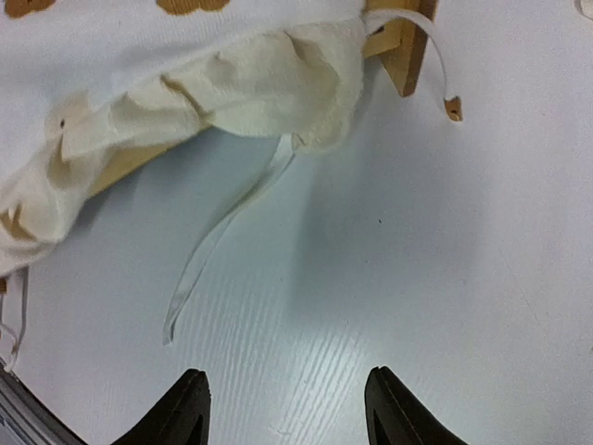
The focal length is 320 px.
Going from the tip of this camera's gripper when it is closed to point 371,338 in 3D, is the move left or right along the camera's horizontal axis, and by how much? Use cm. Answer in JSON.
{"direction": "right", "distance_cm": 5.2}

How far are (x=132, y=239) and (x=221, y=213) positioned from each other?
8.4cm

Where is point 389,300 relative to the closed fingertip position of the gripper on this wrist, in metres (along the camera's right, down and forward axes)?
(0.063, -0.004, 0.095)

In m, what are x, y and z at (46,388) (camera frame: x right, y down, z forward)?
(-0.282, 0.192, 0.260)

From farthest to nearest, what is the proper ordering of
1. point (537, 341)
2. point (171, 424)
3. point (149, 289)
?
1. point (149, 289)
2. point (537, 341)
3. point (171, 424)

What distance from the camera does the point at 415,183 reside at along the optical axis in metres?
0.189

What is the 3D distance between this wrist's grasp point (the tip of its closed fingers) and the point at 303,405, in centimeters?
12.6

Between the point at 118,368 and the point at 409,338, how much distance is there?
0.239 meters

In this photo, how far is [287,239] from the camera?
0.206 metres

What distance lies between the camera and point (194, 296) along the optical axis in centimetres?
21.9

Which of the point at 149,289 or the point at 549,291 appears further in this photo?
the point at 149,289

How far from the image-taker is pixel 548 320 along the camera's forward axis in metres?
0.160

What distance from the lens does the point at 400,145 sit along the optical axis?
0.193 m

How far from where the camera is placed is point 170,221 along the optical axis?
22.8 centimetres

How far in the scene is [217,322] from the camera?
21.4cm

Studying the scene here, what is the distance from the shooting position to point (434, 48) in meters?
0.190

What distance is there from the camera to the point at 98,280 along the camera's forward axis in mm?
243

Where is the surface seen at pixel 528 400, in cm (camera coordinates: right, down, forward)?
(16.9, 12.5, 15.7)

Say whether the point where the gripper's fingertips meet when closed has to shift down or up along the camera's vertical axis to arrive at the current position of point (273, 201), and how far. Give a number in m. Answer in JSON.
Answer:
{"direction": "up", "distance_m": 0.066}

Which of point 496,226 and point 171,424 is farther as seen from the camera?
point 496,226

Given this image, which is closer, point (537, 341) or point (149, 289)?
point (537, 341)

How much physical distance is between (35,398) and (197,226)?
0.334m

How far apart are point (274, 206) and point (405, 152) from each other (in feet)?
0.303

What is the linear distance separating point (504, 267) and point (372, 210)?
9.6 cm

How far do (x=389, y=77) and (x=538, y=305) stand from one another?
186 mm

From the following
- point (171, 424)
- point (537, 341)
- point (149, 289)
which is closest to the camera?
point (171, 424)

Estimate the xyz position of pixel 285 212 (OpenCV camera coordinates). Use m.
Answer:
(-0.003, -0.007, 0.207)
